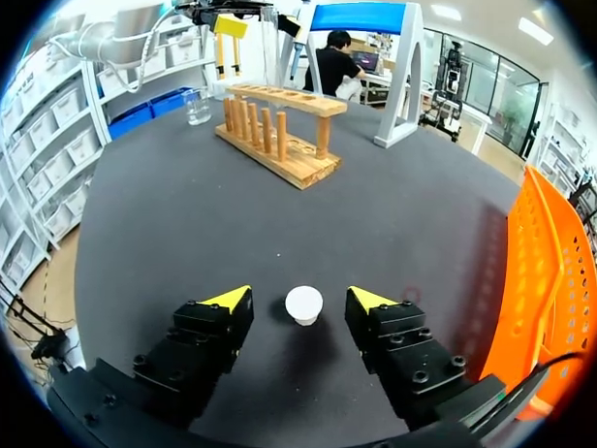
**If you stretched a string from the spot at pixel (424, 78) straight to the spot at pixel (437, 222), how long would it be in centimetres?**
607.0

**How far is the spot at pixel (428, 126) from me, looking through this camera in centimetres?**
253.1

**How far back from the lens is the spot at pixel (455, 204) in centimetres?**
20.4

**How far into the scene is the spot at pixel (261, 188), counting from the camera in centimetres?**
22.4

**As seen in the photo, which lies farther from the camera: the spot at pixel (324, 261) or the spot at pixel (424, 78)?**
spot at pixel (424, 78)

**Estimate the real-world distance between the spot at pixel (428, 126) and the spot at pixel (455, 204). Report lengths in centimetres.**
337.1

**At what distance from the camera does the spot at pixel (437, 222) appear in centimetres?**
18.5

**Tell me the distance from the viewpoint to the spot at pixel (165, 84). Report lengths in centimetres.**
145.6

